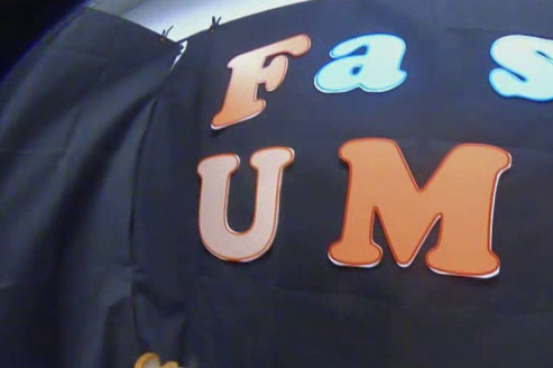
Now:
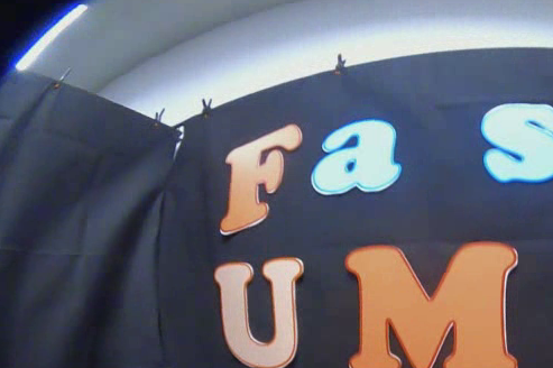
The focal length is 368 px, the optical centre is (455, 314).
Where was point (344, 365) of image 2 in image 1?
[323, 253]
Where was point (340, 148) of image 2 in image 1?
[347, 55]
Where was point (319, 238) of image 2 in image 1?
[314, 131]
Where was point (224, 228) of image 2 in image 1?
[216, 123]
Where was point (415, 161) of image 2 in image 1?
[422, 70]
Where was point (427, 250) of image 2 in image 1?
[423, 146]
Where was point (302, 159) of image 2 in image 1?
[307, 63]
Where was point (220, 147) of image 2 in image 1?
[223, 55]
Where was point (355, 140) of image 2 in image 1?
[363, 49]
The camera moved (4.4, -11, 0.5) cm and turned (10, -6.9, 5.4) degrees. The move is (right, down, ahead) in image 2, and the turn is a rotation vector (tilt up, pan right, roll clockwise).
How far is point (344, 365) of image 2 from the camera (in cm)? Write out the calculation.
Same point in image 1: (323, 253)
Lens distortion: too large to triangulate
Depth ≈ 76.3 cm
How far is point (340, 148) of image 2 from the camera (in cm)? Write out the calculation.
Same point in image 1: (347, 55)
Lens distortion: too large to triangulate
Depth ≈ 75.2 cm
